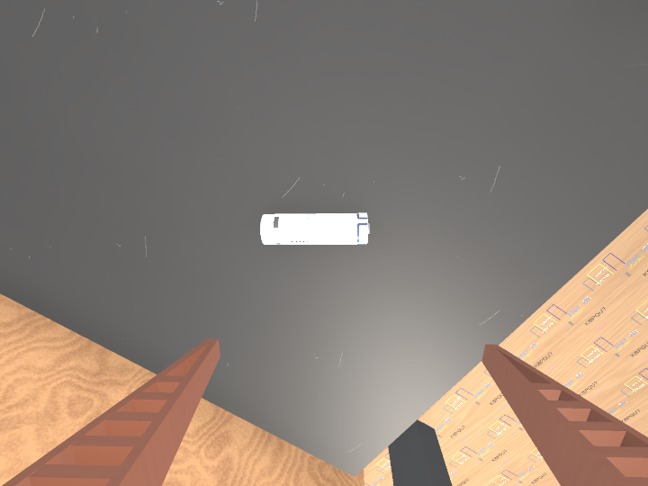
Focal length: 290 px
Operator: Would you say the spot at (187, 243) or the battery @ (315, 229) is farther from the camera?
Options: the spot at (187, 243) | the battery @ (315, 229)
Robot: the spot at (187, 243)
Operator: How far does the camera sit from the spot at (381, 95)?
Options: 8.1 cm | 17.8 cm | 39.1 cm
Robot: 17.8 cm
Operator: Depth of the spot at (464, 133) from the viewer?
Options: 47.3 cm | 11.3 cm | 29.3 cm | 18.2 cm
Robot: 18.2 cm
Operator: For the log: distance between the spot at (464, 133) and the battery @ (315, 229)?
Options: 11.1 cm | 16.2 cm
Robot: 11.1 cm
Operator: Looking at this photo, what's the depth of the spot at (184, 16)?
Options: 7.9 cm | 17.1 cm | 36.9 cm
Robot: 17.1 cm
